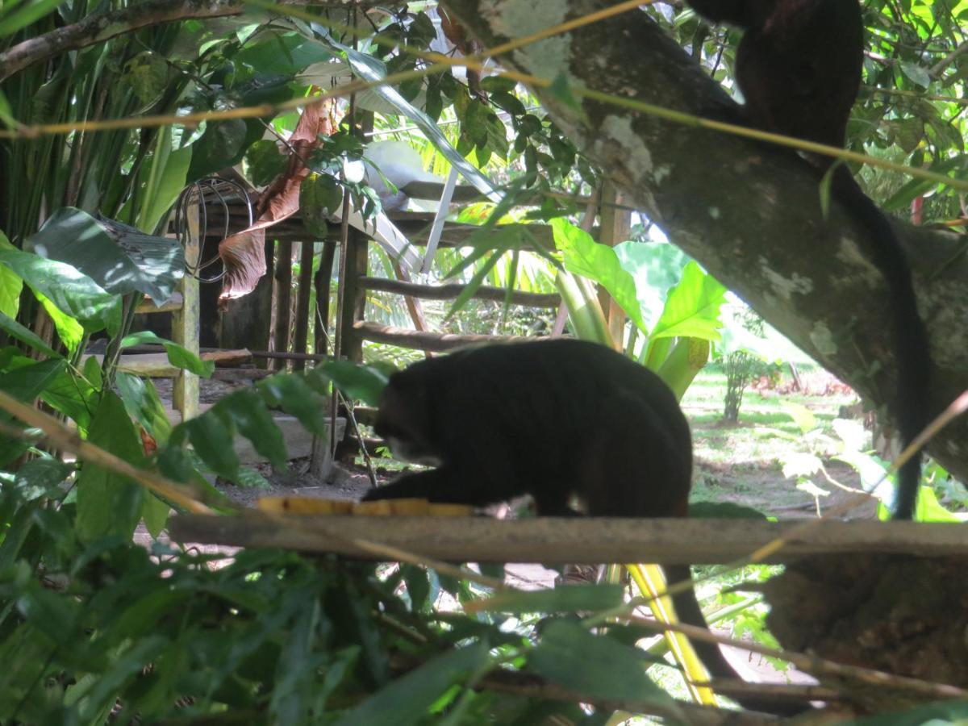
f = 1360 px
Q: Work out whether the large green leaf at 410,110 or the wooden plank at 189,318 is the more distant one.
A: wooden plank
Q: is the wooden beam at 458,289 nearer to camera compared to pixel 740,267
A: No.
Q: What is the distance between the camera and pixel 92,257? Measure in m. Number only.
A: 2.44
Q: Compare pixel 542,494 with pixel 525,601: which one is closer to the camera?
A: pixel 525,601
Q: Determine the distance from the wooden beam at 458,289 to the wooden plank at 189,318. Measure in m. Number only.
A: 0.91
